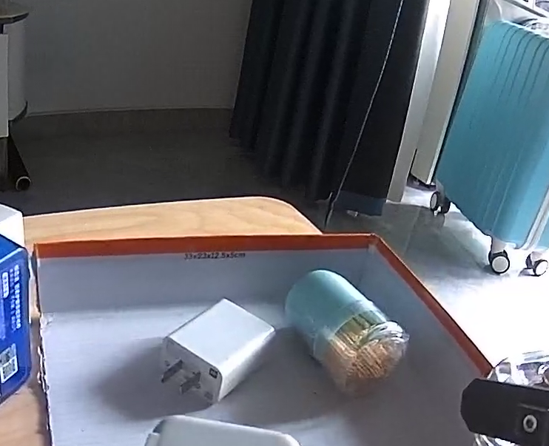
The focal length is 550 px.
Query: Estimate the camera's range to the point at (92, 106). Report lengths in metres. Reply in plain English.
Result: The point at (92, 106) sits 1.56 m from the camera.
Query: checking depth order, the point at (519, 285) or the point at (437, 216) nearer the camera? Reply in plain English.
Result: Comparing how far the point at (519, 285) and the point at (437, 216) are from the camera, the nearer is the point at (519, 285).
Query: Of the two, the point at (257, 25) and the point at (391, 47), which is closest to the camera? Reply in plain English.
Result: The point at (257, 25) and the point at (391, 47) differ in depth, and the closer of them is the point at (391, 47).
Query: How far does the camera sit from the point at (283, 374)? Report lengths in metres. Reply in plain English.
Result: The z-distance from the camera to the point at (283, 374) is 0.30 m.
Query: From the viewpoint of this shot, is the point at (472, 374) under 0.5 m away? Answer yes or no.
Result: yes
